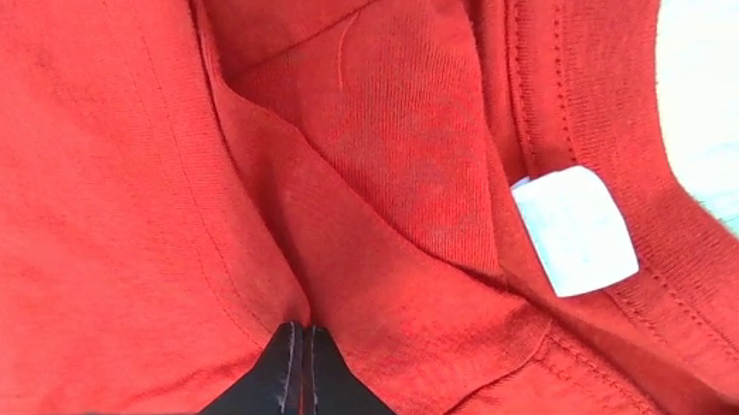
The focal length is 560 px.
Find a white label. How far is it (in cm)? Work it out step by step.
Location: (568, 207)
Opposite edges: (554, 173), (602, 288)
Size in pixels = sqrt((602 - 554)^2 + (288 - 173)^2) = 125 px
Physical size: about 2.6 cm
Depth = focal length * physical size / size in pixels = 560 * 2.6 / 125 = 11.6 cm
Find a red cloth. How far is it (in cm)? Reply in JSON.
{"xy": [149, 146], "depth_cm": 13.0}
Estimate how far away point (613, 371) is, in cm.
13.6
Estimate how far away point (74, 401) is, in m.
0.177
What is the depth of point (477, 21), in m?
0.108
